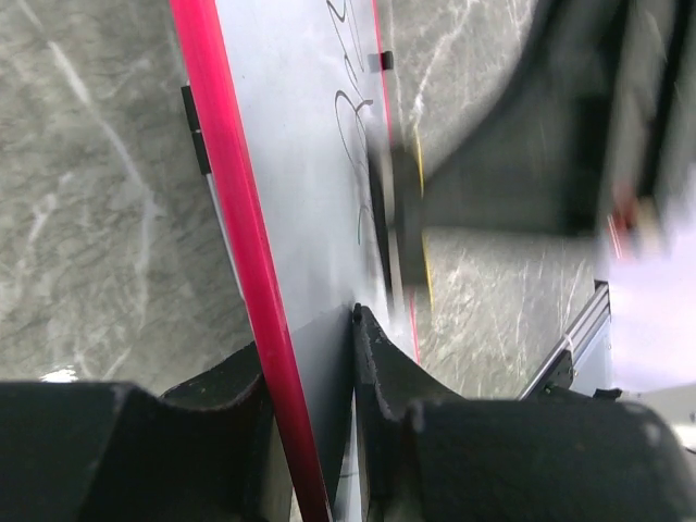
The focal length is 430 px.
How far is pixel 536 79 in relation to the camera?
0.141 meters

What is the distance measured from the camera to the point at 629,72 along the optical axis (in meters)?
0.129

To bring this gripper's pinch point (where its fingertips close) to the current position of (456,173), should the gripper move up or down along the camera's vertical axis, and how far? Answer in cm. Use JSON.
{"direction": "up", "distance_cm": 5.1}

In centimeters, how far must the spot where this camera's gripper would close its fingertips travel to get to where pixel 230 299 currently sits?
16.9

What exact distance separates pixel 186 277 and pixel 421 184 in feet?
0.594

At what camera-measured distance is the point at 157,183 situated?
25.9cm

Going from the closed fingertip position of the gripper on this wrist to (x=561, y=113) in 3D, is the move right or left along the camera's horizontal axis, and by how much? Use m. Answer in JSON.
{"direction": "right", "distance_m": 0.079}

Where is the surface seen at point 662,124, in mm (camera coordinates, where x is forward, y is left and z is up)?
(136, -102, 45)

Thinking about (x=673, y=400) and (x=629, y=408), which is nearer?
(x=629, y=408)

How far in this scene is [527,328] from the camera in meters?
0.608

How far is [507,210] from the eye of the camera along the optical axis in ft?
0.524

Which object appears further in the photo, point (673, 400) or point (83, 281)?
point (673, 400)

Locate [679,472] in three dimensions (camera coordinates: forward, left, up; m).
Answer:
(0.031, -0.024, -0.015)

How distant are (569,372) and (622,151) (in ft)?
2.224

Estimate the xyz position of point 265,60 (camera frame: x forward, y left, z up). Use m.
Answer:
(0.084, 0.016, 0.040)

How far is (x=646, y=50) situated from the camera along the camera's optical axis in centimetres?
12.8

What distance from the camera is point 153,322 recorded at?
268mm

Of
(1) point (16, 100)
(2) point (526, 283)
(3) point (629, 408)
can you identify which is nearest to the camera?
(3) point (629, 408)

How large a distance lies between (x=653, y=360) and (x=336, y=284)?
3.051 feet

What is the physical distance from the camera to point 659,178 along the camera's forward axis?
141 millimetres

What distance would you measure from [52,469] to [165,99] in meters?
0.268

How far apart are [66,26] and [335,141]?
186mm

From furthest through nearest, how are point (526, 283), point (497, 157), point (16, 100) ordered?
point (526, 283)
point (16, 100)
point (497, 157)

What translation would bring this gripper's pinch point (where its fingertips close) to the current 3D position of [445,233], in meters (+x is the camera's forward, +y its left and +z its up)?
(0.018, -0.045, 0.030)

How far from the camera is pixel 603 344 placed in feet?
2.694

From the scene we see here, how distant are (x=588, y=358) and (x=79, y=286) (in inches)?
32.28
